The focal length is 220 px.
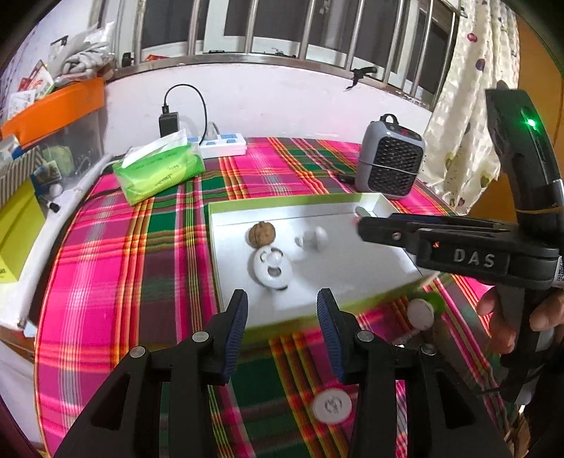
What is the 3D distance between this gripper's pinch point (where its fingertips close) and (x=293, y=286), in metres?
0.07

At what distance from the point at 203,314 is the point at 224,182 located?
0.695ft

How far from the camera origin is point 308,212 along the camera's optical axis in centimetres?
27.8

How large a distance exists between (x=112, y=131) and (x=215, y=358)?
61.8 cm

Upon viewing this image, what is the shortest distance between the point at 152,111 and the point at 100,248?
0.40m

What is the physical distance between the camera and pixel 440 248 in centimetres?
8.0

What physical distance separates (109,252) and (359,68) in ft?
2.40

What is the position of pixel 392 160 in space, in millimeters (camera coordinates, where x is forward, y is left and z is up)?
(300, -178, 127)

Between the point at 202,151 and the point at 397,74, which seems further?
the point at 397,74

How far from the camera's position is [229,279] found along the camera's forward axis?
7.88 inches

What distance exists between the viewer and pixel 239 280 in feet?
0.66

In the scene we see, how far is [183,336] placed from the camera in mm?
154

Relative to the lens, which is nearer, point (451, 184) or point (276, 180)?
point (276, 180)

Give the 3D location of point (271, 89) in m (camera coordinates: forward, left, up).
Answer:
(0.451, 0.027, 0.376)

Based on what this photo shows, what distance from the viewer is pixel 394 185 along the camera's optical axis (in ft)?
1.07

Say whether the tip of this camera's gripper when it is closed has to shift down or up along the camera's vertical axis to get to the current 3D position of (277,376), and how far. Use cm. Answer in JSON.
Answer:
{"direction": "down", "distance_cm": 7.1}

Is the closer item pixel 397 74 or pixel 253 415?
pixel 253 415

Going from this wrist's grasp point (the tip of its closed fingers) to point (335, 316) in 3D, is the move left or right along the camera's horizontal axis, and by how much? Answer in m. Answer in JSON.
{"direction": "right", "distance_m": 0.024}

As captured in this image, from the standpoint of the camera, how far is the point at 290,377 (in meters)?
0.14

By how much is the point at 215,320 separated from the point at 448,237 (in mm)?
110

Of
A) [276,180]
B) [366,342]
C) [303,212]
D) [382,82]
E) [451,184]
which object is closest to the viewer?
[366,342]

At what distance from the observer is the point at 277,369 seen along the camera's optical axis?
0.486 ft

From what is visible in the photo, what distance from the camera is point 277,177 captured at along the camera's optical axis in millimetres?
357

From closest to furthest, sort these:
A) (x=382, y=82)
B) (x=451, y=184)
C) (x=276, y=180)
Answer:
(x=276, y=180)
(x=382, y=82)
(x=451, y=184)

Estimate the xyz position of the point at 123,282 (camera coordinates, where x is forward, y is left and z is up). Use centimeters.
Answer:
(17.7, 16.4, -4.4)

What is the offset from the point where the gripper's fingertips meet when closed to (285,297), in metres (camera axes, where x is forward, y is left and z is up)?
(0.064, -0.004, -0.019)

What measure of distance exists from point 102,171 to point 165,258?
33.6 cm
